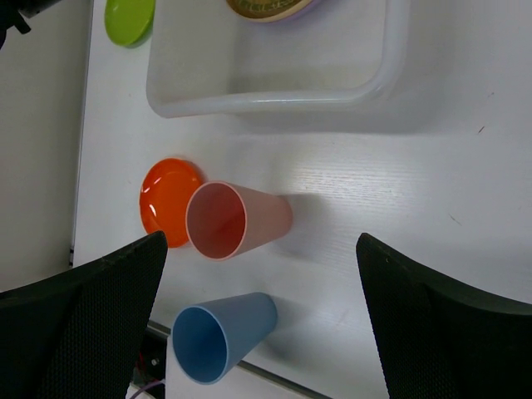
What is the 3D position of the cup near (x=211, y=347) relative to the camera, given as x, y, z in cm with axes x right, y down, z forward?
(-7.9, 19.1, 41.3)
